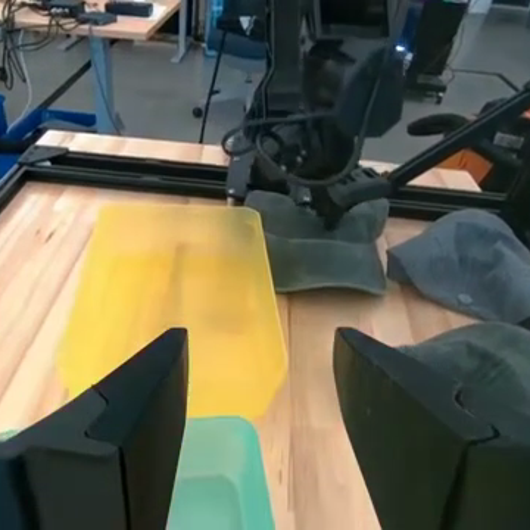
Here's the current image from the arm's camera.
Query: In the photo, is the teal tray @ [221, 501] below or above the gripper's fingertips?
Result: Below
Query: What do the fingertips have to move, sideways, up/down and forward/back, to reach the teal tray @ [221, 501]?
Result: Left: 10 mm; down: 239 mm; forward: 188 mm
